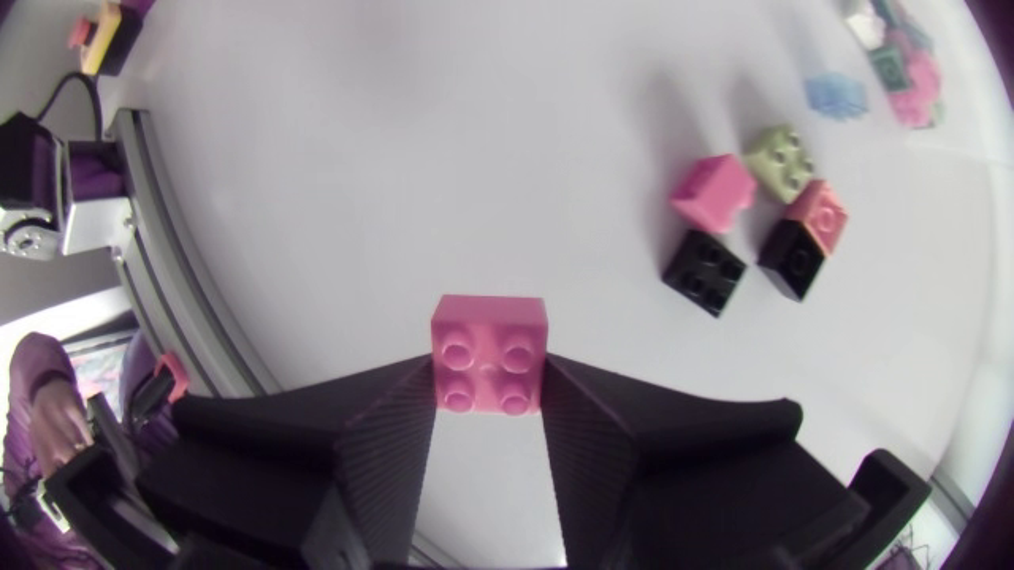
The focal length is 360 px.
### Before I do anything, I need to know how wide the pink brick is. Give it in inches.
1.2

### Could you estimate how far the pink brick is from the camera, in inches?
3.7

